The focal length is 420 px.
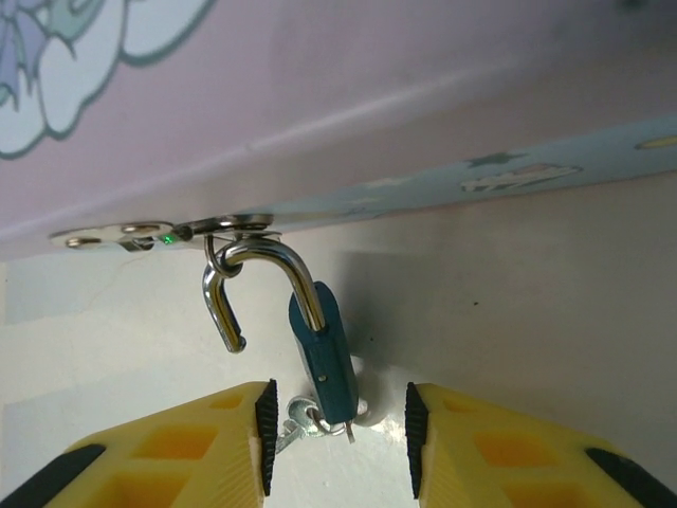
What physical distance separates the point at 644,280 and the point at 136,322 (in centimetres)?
17.2

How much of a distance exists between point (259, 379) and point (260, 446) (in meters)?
0.057

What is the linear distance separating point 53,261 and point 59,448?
100 millimetres

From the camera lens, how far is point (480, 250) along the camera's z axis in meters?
0.093

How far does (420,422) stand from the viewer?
0.263 feet

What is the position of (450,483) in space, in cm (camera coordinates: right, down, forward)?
(1.7, 3.4, 6.1)

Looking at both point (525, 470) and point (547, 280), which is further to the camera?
point (547, 280)

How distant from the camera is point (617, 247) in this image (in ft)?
0.257

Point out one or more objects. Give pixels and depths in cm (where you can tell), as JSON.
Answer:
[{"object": "silvery shackle", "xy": [277, 254], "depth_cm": 8.0}, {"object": "padlock", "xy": [323, 360], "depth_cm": 9.3}, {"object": "key", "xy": [304, 413], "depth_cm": 11.9}, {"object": "hasp", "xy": [227, 225]}]

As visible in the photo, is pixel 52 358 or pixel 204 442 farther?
pixel 52 358

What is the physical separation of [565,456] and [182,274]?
132mm

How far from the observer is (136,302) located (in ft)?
0.566

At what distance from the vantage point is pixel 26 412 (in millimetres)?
244

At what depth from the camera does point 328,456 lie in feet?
0.389

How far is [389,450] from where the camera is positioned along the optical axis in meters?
0.107

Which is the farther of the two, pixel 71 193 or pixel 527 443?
pixel 527 443

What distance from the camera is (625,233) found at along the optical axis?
0.077 metres

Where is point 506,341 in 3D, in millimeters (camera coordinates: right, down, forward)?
(37, 19, 90)
